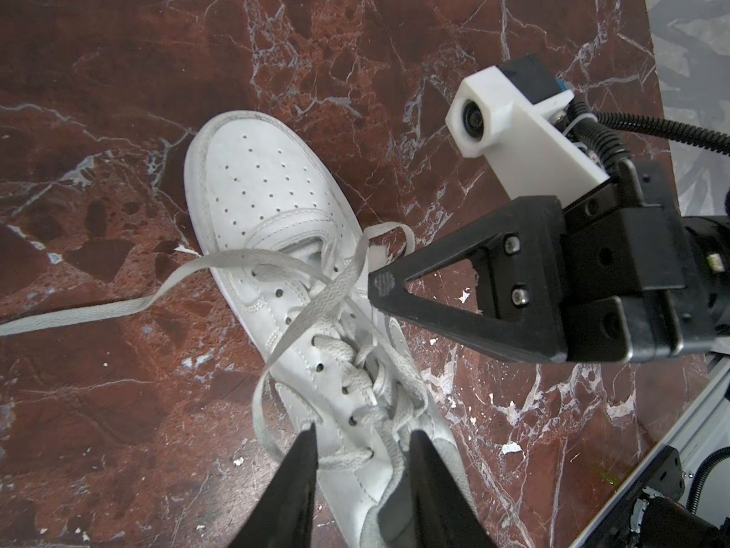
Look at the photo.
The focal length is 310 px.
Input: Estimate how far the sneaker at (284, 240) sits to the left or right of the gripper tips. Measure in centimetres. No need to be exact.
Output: 4 cm to the left
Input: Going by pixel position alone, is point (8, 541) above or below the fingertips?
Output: below
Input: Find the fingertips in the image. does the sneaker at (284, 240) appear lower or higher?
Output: higher
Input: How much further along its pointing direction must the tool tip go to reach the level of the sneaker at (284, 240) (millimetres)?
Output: 82 mm
